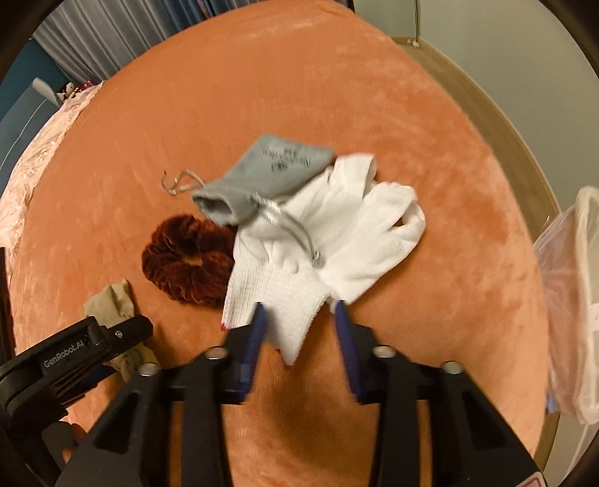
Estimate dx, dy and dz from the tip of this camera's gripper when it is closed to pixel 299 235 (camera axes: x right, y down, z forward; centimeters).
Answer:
(-0.2, -4.5, 0.0)

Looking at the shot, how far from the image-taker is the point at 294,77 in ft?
0.738

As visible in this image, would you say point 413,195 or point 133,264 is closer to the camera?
point 413,195

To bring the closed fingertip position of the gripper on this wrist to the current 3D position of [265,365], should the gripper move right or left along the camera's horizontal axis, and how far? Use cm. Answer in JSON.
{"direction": "left", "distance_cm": 2.3}

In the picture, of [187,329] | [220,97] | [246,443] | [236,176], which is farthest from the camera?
[220,97]

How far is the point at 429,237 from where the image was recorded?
0.136m

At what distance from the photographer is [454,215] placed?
137 millimetres

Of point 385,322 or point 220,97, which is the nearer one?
point 385,322

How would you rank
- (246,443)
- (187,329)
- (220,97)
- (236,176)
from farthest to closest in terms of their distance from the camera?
(220,97), (236,176), (187,329), (246,443)

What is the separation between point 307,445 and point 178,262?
151 millimetres

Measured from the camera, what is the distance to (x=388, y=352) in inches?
2.91

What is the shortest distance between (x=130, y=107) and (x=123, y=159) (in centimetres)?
23.9

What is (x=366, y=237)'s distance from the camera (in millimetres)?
124

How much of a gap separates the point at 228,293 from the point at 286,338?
43 mm

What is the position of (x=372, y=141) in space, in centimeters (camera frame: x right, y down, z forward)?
(5.9, -9.0, 16.9)

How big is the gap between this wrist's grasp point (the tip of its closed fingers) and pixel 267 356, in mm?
35

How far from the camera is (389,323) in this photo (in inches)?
4.86

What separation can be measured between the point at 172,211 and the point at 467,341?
0.252 m

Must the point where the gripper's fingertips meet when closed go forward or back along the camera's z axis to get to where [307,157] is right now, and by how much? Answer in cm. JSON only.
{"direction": "forward", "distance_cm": 3.9}

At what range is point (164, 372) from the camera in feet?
0.213

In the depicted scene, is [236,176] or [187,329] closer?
[187,329]

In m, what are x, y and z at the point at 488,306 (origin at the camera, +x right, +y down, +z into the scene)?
(0.123, 0.036, 0.113)

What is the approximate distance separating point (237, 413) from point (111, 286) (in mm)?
152

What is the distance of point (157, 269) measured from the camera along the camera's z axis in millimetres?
143

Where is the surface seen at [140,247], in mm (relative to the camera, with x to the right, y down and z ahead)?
(-151, -4, 182)

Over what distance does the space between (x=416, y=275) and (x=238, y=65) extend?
384mm

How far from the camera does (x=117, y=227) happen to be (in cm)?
20.1
